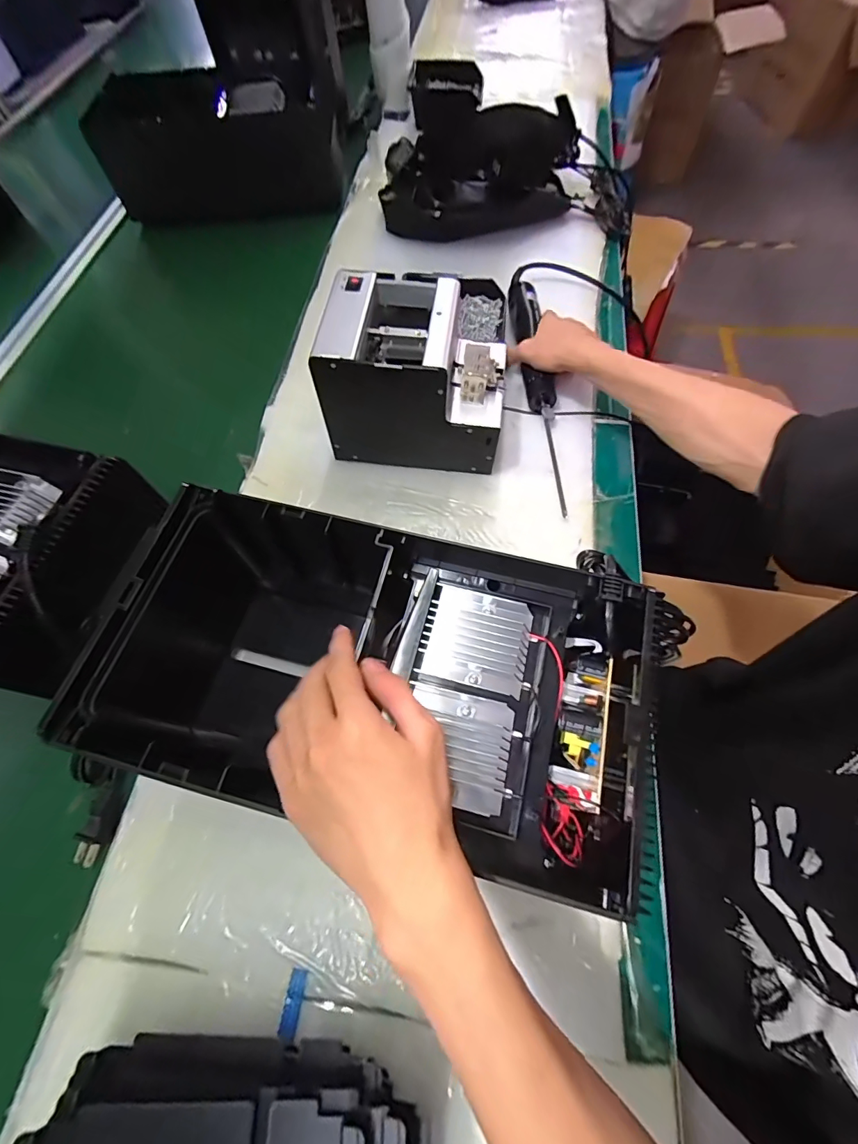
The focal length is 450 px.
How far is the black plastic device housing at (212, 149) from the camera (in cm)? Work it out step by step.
Endpoints: (93, 154), (340, 137)
Real span ≈ 39.6 cm
Span in the image = √((340 - 93)² + (154 - 137)²) = 248 px
Distance = focal length × real span / span in the image = 450 × 39.6 / 248 = 71.9 cm
